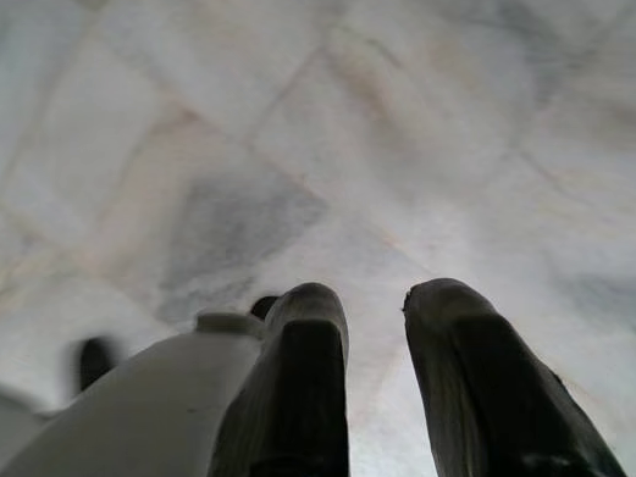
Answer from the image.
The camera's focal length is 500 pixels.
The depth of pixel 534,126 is 653 mm.
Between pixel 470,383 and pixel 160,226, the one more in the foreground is pixel 470,383.
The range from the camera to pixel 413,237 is 650 mm.
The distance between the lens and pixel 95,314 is 661 mm.
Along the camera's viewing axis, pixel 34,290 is 666 mm out.
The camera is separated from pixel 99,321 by 660 mm.
